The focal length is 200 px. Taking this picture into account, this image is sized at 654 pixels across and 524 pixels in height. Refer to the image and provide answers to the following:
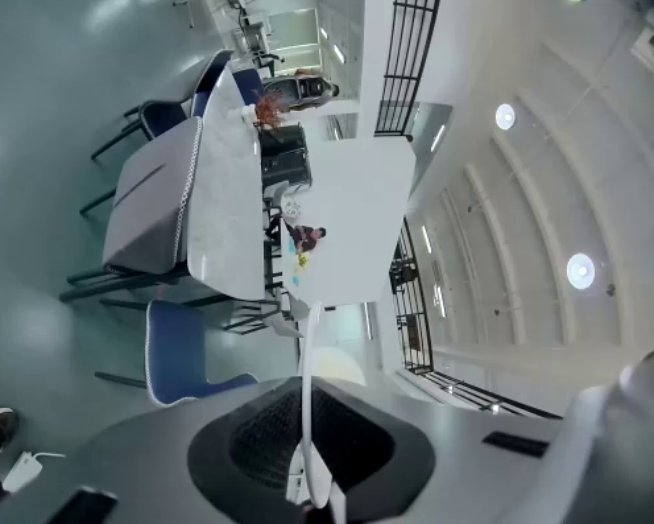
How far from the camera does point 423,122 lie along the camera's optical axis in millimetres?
5477

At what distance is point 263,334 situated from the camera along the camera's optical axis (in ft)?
9.924

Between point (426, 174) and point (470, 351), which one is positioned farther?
point (426, 174)

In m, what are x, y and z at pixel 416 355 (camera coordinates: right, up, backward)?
(2.459, -2.477, -4.894)

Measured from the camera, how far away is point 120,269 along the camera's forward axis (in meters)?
0.407

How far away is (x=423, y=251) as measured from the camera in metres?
7.679

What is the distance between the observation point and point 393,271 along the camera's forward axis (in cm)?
524.5

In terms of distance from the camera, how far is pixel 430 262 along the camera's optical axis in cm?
759.7

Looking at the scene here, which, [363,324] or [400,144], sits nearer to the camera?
[400,144]

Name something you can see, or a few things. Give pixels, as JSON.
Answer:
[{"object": "plate", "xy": [338, 364]}]

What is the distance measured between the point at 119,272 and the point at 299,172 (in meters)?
3.460

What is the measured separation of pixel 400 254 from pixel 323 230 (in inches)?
113.86

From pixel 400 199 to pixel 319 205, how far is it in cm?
170.2

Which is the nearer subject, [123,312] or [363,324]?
[123,312]

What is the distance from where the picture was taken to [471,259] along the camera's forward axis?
572.9 centimetres

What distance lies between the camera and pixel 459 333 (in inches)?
242.32

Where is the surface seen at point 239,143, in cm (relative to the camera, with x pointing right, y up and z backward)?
(-41.9, 60.3, -86.3)

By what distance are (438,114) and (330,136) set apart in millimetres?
3275
